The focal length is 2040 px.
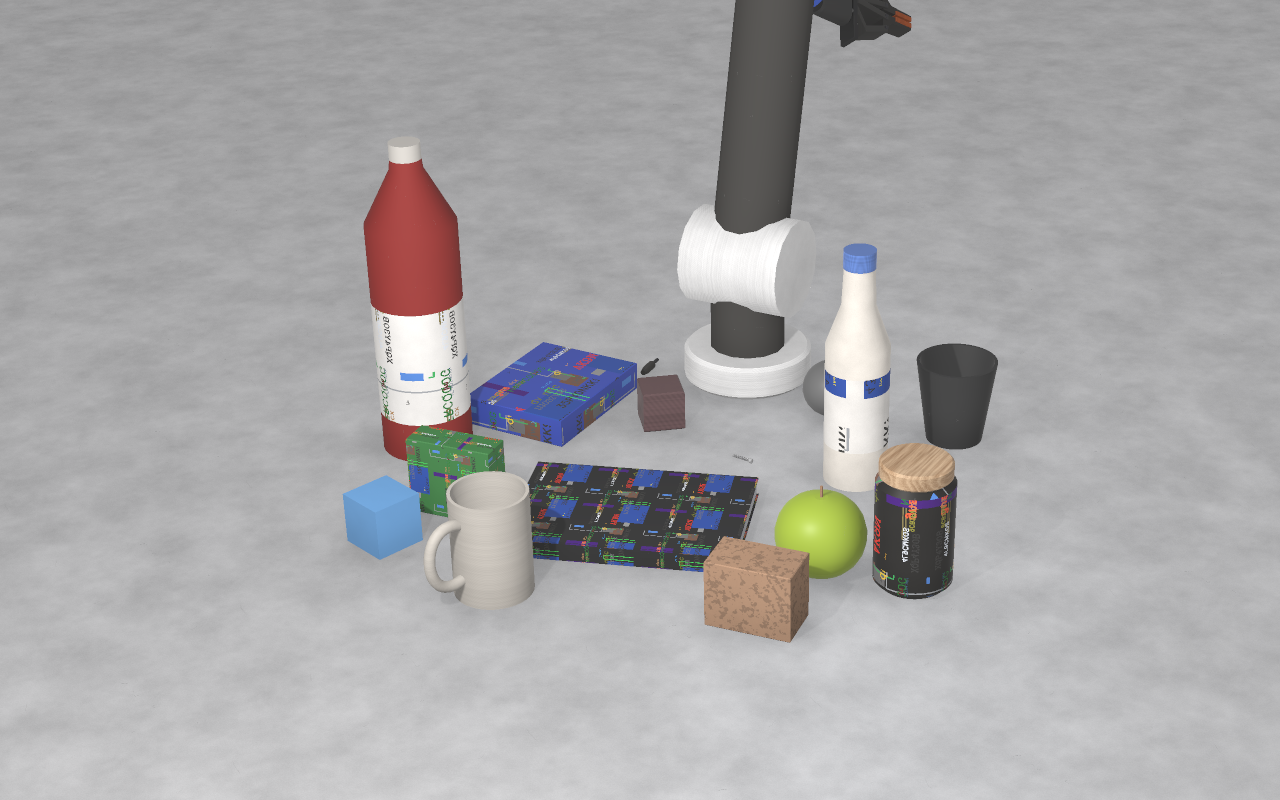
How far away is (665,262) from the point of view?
2399mm

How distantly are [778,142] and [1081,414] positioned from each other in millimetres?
404

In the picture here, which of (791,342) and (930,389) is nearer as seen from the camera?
(930,389)

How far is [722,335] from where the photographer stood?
6.820 feet

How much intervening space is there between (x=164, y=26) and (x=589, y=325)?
142.8 cm

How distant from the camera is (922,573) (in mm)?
1708

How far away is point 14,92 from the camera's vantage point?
10.023 feet

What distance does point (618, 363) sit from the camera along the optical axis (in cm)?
208.8

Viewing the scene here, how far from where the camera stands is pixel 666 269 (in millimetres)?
2380

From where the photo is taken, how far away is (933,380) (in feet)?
6.333

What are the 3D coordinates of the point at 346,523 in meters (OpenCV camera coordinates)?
(-0.264, 0.111, 1.831)

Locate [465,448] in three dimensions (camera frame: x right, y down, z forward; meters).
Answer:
(-0.157, 0.044, 1.832)

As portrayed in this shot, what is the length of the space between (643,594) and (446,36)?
5.629ft

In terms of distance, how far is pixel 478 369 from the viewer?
84.74 inches

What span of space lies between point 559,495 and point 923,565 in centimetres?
35.5

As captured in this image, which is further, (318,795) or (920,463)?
(920,463)

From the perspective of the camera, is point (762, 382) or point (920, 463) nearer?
point (920, 463)
